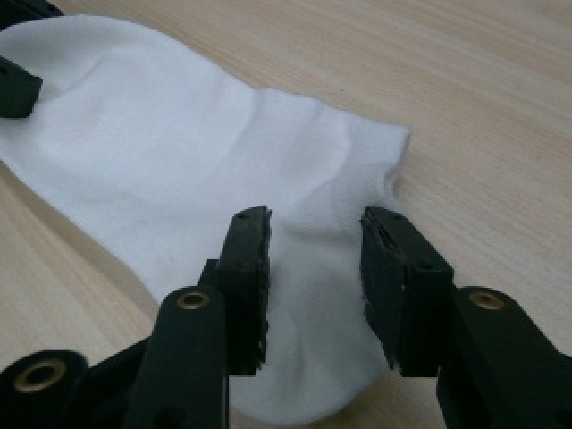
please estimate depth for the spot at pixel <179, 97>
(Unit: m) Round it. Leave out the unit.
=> 0.15
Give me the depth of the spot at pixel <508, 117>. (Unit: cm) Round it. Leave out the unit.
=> 14
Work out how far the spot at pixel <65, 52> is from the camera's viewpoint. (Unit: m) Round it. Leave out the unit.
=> 0.16
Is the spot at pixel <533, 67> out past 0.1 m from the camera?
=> yes
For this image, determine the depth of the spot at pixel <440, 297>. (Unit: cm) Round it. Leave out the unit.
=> 7
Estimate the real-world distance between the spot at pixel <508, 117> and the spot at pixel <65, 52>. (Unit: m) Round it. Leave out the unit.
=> 0.17
